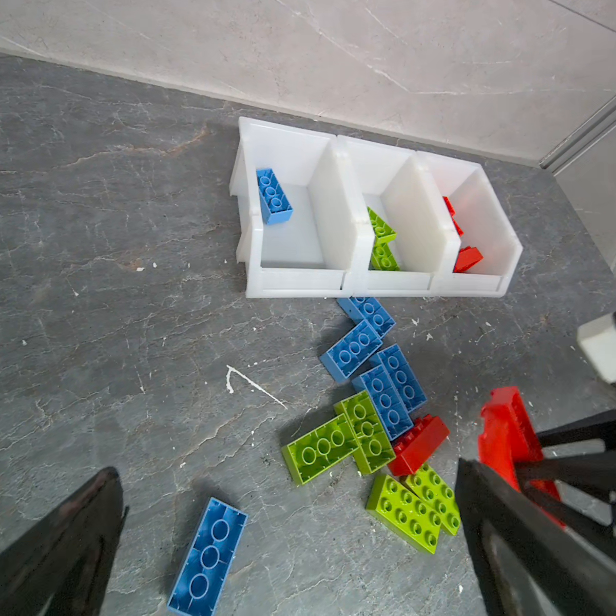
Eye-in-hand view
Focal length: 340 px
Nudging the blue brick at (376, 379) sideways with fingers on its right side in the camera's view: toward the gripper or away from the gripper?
Toward the gripper
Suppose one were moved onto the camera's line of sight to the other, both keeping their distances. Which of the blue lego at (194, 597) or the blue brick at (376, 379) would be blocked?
The blue brick
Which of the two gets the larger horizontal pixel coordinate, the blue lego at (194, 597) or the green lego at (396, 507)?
The green lego
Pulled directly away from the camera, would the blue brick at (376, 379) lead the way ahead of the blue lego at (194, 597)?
Yes
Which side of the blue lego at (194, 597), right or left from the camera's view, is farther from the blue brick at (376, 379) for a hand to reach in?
Left
